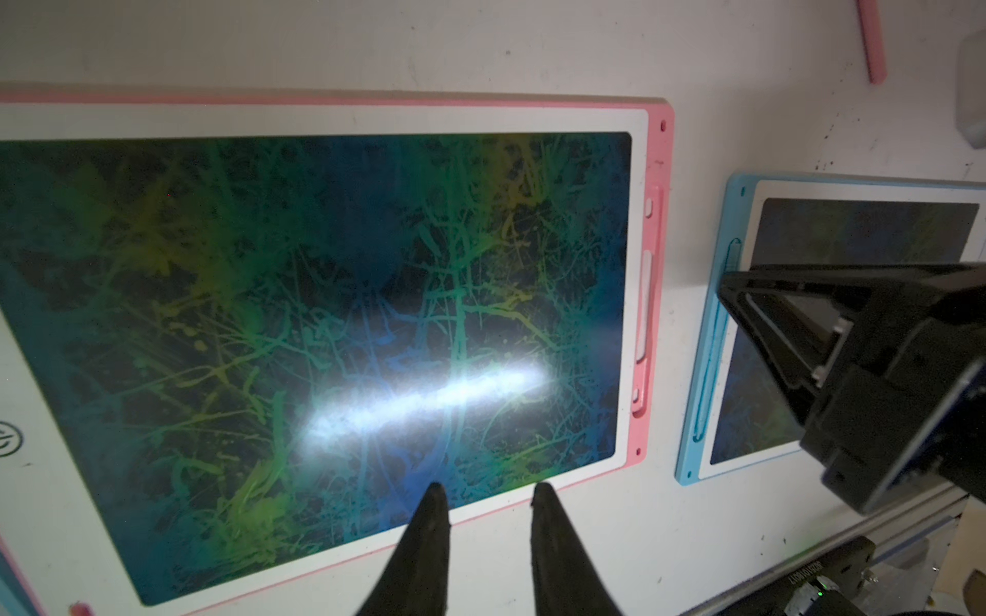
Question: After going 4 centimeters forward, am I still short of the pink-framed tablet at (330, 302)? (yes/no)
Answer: yes

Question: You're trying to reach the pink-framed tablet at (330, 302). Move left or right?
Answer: left

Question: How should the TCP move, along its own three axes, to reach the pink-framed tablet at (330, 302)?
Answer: left by 6.4 centimeters, up by 2.7 centimeters and forward by 6.1 centimeters

